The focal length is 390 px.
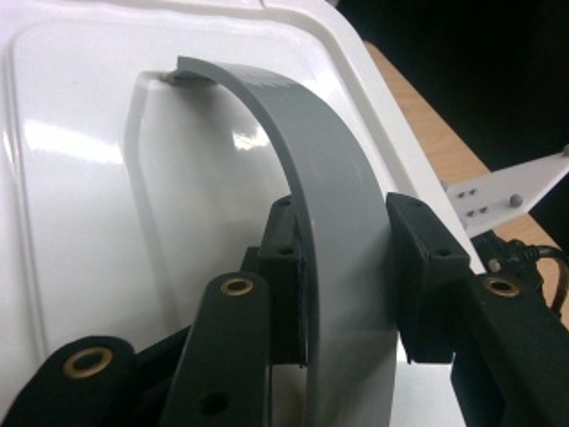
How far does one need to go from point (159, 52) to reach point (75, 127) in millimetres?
59

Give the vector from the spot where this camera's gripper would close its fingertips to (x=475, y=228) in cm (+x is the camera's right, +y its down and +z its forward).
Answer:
(9.1, 0.1, 10.0)

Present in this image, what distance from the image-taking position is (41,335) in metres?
0.10

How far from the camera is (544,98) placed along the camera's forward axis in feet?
3.94

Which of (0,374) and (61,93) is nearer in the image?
(0,374)

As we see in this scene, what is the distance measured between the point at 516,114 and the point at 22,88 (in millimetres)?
1468

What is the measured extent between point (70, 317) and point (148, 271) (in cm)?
2.4

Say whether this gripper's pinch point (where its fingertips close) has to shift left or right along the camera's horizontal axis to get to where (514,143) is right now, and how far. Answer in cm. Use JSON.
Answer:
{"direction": "right", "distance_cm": 78.8}

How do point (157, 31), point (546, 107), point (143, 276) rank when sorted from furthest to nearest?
point (546, 107) > point (157, 31) > point (143, 276)

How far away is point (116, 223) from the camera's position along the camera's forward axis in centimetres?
12.5

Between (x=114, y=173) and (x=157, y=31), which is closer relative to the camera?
(x=114, y=173)

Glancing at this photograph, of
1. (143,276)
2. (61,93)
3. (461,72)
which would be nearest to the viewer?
(143,276)

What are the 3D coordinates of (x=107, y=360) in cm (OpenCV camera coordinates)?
(-2.6, 2.2, 5.9)

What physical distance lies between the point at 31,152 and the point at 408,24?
5.452 ft

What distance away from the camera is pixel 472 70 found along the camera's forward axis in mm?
1352

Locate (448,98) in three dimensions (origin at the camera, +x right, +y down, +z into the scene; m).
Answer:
(0.632, -0.440, 1.436)

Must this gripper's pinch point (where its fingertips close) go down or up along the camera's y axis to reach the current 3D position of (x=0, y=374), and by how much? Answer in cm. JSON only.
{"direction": "down", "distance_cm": 3.0}

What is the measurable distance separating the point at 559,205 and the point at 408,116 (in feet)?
3.25

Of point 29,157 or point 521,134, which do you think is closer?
point 29,157

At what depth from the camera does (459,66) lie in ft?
4.53

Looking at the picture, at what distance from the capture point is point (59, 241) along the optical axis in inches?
4.50

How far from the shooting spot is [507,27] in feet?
4.05

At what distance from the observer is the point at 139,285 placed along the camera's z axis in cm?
11.6

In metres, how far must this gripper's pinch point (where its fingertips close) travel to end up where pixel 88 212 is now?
0.08

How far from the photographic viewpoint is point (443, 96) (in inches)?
57.15

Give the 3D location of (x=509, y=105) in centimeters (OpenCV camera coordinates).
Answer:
(78.1, -37.3, 128.1)

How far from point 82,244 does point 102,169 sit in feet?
0.10
